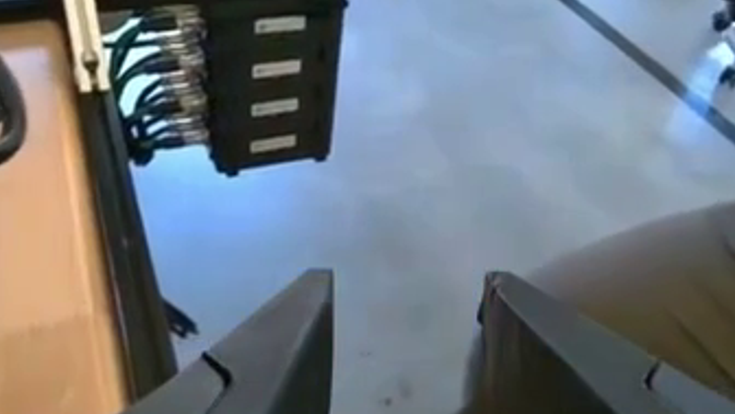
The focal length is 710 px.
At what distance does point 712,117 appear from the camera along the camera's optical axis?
2035mm

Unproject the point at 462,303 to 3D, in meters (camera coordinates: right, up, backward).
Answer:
(0.190, -0.193, -1.446)

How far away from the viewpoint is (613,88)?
82.93 inches

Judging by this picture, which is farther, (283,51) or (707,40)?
(707,40)

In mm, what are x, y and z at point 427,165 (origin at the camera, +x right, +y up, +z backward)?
(145, 103, -1744)

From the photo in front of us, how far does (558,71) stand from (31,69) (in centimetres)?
186.1

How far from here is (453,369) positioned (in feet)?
4.368

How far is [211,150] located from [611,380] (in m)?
0.636

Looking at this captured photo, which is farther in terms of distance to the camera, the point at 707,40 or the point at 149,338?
the point at 707,40

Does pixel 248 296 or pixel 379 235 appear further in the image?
pixel 379 235

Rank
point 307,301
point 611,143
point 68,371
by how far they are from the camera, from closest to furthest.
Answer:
point 307,301 < point 68,371 < point 611,143

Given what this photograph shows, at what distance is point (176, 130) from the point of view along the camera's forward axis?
66.4 cm

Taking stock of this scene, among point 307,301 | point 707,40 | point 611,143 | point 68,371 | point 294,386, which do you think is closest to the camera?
point 294,386

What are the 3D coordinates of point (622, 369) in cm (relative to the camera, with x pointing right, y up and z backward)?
(2.6, -1.7, -7.5)

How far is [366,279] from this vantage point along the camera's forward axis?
1463 millimetres

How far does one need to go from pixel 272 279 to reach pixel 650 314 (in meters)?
0.967

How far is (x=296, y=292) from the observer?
9.6 cm

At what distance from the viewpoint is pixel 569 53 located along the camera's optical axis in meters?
2.219

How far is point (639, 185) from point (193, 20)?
1.456 metres

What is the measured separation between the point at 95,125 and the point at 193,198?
1.138m

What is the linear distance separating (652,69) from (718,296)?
71.87 inches

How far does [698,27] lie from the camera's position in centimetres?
244.3

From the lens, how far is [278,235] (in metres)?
1.518
